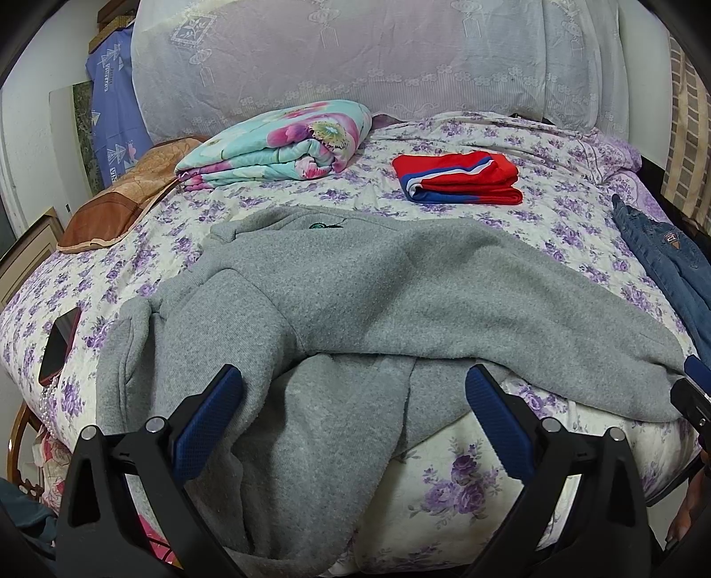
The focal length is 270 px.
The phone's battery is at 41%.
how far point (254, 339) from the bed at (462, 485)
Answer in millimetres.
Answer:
159 millimeters
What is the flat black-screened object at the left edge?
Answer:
A smartphone
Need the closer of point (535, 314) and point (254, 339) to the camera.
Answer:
point (254, 339)
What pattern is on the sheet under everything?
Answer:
Purple flowers on white
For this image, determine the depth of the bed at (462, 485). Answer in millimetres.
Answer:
135 millimeters
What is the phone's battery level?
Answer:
The phone's battery is at 41%.
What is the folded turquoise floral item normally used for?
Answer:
Keeping warm in bed
